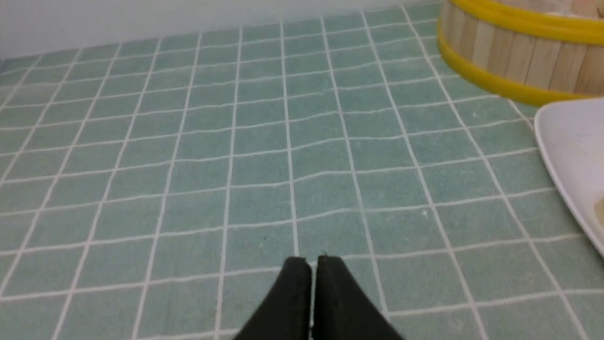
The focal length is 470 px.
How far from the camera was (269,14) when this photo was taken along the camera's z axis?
1.831 feet

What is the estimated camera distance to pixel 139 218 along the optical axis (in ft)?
1.103

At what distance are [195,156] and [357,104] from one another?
0.489 feet

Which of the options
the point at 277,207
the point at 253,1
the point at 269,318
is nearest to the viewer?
the point at 269,318

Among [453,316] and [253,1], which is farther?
[253,1]

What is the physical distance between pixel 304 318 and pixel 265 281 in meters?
0.202

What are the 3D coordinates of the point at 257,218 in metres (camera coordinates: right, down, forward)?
(-0.031, 0.034, 0.325)

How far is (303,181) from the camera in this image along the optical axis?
1.142 feet

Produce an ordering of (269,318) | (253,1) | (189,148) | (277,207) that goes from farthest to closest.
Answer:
(253,1)
(189,148)
(277,207)
(269,318)

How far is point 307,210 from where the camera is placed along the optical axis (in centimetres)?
32.5

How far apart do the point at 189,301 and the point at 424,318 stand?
13.5cm

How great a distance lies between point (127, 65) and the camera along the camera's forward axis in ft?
1.706

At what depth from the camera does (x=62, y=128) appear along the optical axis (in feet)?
1.436

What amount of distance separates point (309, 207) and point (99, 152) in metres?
0.197

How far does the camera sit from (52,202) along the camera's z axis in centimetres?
35.9

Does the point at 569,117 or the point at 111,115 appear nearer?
the point at 569,117

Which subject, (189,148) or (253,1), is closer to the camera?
(189,148)

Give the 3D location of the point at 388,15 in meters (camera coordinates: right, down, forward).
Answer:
(0.101, -0.180, 0.550)

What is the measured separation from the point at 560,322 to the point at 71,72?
51.4 cm

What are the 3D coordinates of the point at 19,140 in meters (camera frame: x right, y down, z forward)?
(-0.257, -0.027, 0.429)

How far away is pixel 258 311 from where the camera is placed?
8.7 cm

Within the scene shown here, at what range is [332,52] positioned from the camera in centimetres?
49.7

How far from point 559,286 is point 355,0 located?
403 mm
